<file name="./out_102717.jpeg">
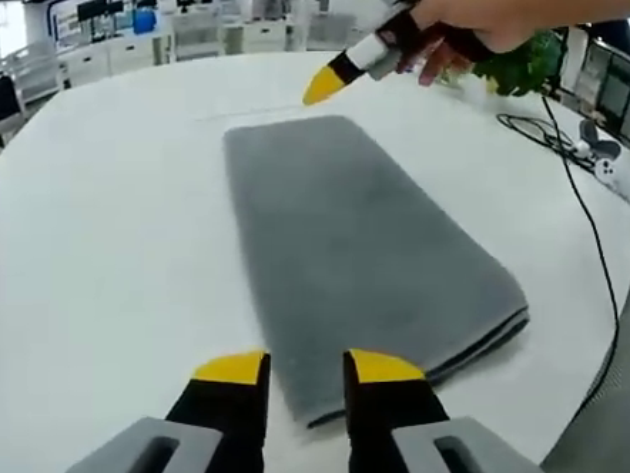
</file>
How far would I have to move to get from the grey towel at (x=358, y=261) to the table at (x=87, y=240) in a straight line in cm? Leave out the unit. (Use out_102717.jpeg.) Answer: 25.4
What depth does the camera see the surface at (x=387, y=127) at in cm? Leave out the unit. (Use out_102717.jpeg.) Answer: 46.8
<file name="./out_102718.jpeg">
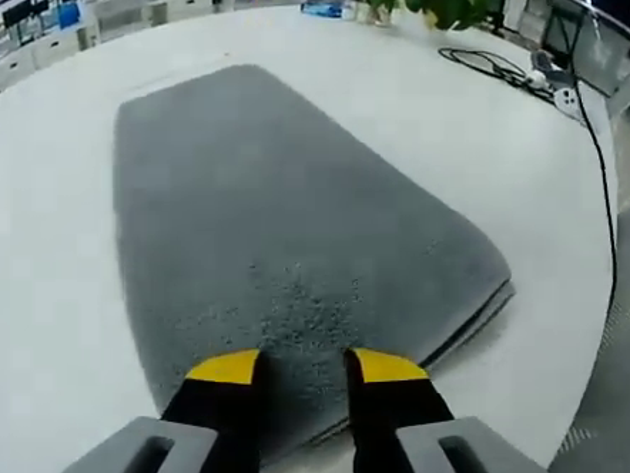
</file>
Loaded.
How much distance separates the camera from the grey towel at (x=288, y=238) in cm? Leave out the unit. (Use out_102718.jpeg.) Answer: 16.3
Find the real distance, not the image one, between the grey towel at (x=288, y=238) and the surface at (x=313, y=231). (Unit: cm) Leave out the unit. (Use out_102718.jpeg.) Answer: 1.4
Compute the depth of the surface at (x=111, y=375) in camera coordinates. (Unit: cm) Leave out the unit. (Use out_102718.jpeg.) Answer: 11.6
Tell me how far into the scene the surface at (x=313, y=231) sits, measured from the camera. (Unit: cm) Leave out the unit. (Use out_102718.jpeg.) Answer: 16.7
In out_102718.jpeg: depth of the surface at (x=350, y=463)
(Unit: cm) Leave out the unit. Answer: 10.3
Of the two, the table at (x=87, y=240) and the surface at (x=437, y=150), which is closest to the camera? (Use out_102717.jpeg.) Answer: table at (x=87, y=240)
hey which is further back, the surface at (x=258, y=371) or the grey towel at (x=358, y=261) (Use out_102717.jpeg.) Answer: grey towel at (x=358, y=261)
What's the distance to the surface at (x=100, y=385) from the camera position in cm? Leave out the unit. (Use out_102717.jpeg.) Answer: 14.2
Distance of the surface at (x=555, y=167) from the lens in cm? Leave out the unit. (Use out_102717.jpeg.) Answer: 45.3
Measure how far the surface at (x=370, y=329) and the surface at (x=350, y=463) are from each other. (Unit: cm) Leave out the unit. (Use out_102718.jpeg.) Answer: 6.4
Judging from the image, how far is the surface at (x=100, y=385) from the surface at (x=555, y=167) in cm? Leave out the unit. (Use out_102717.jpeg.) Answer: 73.3
